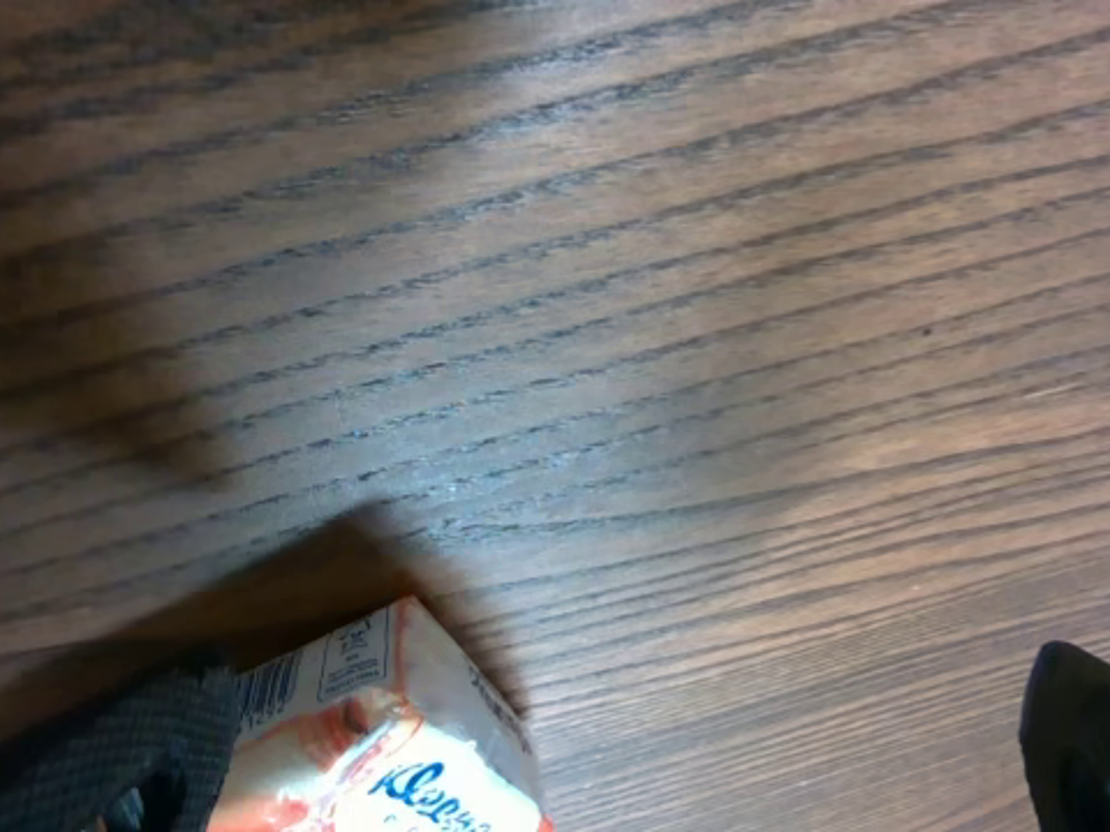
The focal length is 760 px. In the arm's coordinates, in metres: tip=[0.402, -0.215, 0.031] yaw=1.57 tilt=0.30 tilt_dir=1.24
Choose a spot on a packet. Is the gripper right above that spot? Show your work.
Packet: at (385, 749)
Where the gripper would land: (546, 502)
Gap right in the picture ≈ -0.030 m
Gap up in the picture ≈ -0.020 m
Picture right, in the arm's axes = (cos(yaw), sin(yaw)) = (cos(1.57), sin(1.57)) = (0.001, 1.000)
Picture up, in the arm's axes = (-sin(yaw), cos(yaw)) = (-1.000, 0.001)
Move = gap right × picture right + gap up × picture up = -0.030 × (0.001, 1.000) + (-0.020) × (-1.000, 0.001) = (0.020, -0.030) m
Goal = tip + move = (0.402, -0.215) + (0.020, -0.030) = (0.422, -0.245) m
Length of the move = √(0.020² + (-0.030)²) = 0.036 m
Lined up (within 0.02 m)? 0.036 ≥ 0.02, so no
